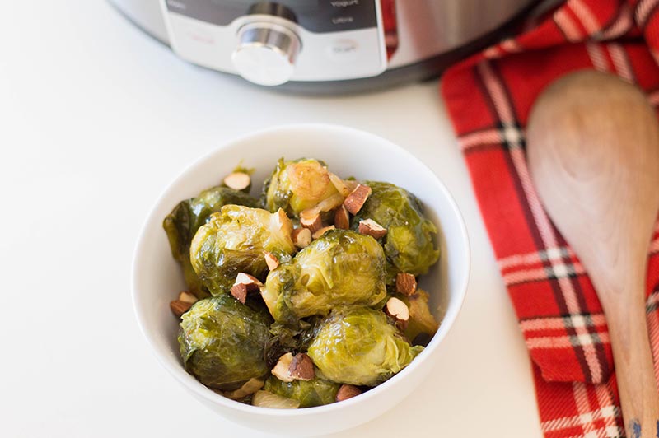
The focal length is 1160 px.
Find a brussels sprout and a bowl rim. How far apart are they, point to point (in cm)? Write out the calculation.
Brussels sprout: at (328, 277), depth ≈ 41.5 cm
Bowl rim: at (328, 407), depth ≈ 40.7 cm
Offset in the image plane ≈ 4.5 cm
Depth offset = 41.5 - 40.7 = 0.8 cm
Distance = sqrt(offset in the image plane^2 + depth offset^2) = sqrt(4.5^2 + 0.8^2) = 4.6 cm
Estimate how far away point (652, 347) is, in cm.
46.8
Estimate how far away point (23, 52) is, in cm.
58.8
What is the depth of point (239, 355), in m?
0.418
